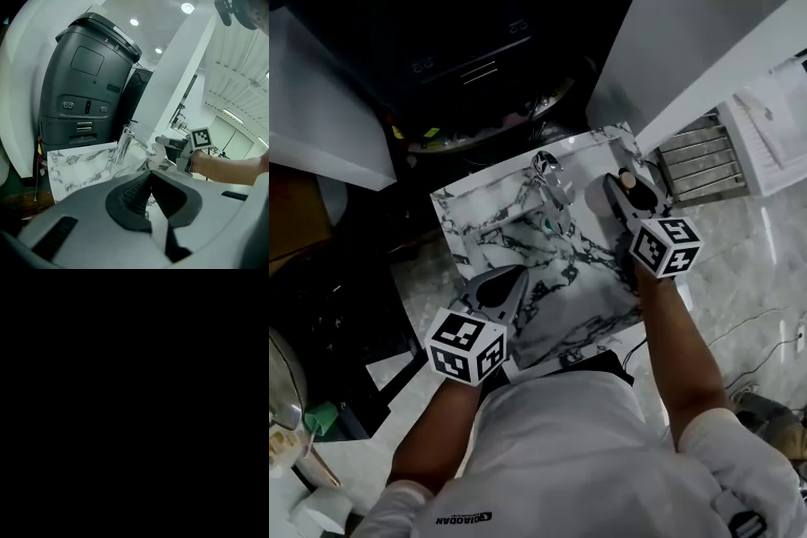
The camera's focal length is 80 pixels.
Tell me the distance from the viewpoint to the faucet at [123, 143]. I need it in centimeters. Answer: 26.9 cm.
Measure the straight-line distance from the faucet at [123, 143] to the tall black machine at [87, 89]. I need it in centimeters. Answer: 38.8 cm.
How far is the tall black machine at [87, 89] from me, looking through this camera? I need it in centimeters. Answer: 39.5 cm.
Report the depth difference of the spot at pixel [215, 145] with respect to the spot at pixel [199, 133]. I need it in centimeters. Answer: 326.2 cm.
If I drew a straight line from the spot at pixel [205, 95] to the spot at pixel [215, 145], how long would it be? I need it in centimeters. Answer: 327.6 cm.
